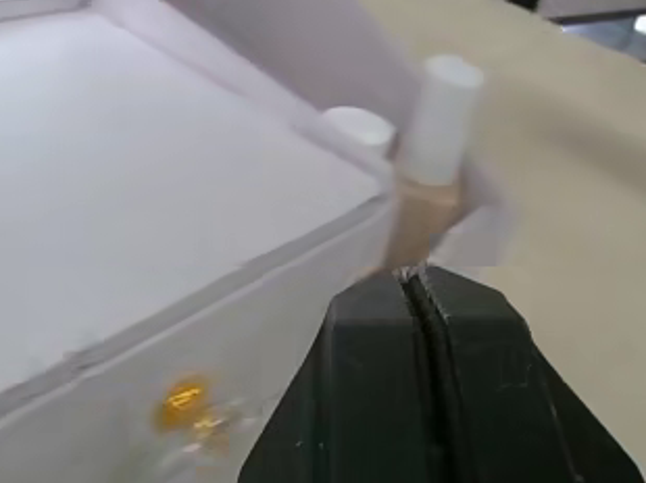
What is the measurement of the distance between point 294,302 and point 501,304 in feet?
0.423

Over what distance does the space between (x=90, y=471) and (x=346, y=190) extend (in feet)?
0.307

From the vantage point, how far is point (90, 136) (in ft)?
0.691

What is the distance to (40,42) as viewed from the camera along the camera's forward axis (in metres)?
0.243

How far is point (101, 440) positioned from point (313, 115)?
0.110 m

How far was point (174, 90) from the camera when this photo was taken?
0.238 metres

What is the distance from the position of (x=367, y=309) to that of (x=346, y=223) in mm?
130

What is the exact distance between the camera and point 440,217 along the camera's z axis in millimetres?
313

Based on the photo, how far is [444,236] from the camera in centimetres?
31.5

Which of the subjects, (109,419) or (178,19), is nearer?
(109,419)

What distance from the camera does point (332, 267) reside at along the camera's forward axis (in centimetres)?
21.4

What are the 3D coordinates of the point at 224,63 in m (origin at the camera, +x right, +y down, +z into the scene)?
(-0.029, -0.054, 0.246)

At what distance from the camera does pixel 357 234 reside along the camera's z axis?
21.7cm

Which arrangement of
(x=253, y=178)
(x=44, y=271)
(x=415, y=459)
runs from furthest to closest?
(x=253, y=178) → (x=44, y=271) → (x=415, y=459)

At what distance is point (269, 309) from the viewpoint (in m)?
0.199

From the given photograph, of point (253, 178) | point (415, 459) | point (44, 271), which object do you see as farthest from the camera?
point (253, 178)

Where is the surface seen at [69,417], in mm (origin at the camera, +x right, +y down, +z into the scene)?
(-48, 33, 157)

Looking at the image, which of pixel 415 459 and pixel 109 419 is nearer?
pixel 415 459

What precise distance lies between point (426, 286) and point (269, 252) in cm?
10.5

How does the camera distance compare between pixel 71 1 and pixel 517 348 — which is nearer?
pixel 517 348

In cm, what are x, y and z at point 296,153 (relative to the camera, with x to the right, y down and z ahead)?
(-0.7, -2.5, 22.5)

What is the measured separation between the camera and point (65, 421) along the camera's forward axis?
156 millimetres

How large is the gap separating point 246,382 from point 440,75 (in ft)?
0.452
